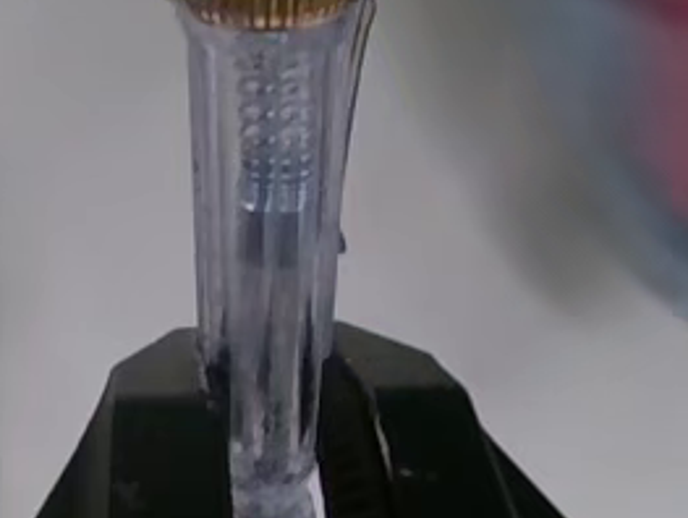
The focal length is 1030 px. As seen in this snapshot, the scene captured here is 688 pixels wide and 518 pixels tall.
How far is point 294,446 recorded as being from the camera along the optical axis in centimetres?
9.3

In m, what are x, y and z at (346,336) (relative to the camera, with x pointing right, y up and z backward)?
(0.000, -0.007, -0.093)

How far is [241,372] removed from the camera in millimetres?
87

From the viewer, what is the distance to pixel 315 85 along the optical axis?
0.242 feet

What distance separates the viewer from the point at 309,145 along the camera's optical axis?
0.250 ft

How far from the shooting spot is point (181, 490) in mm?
68

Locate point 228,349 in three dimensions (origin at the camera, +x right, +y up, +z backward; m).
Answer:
(-0.010, -0.008, -0.086)

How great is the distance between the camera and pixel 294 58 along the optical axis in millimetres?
72

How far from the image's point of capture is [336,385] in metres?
0.089

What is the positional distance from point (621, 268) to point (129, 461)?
13.7 centimetres

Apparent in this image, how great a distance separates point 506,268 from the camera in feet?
0.589

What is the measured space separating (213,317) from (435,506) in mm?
26

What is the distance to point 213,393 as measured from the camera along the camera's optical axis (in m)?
0.087

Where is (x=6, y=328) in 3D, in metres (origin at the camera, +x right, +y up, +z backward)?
(-0.051, -0.010, -0.148)
